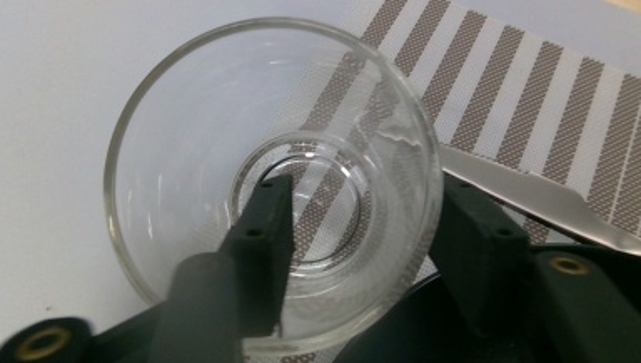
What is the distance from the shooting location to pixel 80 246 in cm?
16.3

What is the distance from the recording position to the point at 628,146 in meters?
0.177

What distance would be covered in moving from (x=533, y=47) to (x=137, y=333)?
0.744ft

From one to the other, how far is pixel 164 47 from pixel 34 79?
6.9 centimetres

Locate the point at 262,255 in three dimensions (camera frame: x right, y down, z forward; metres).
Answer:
(-0.011, 0.015, 0.072)

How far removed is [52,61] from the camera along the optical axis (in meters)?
0.198

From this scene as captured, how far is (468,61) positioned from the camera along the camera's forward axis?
196 mm

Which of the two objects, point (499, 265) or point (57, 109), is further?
point (57, 109)

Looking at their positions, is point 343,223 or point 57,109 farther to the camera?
point 57,109

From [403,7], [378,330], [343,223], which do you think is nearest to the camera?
[378,330]

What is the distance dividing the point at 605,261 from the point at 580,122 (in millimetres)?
94

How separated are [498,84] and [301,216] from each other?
12.6cm

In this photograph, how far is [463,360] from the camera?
0.448ft

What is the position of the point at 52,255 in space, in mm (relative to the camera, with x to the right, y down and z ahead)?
(-118, 32, 161)

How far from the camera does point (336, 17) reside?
20.7cm

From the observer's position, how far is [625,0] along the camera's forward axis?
0.213 metres

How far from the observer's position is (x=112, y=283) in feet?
0.515
